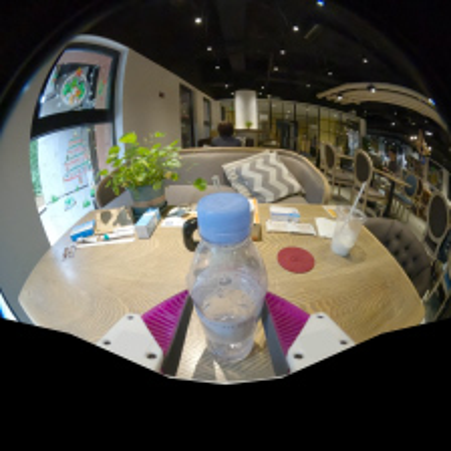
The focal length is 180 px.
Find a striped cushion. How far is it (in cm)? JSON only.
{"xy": [264, 178], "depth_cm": 122.5}
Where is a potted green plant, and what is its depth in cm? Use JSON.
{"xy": [143, 172], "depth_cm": 47.4}
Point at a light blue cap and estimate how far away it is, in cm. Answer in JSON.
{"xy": [222, 218], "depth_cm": 8.5}
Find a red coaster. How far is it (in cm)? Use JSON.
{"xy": [298, 260], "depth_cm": 37.1}
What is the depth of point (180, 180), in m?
1.52
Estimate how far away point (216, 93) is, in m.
4.66
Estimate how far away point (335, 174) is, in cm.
235.6
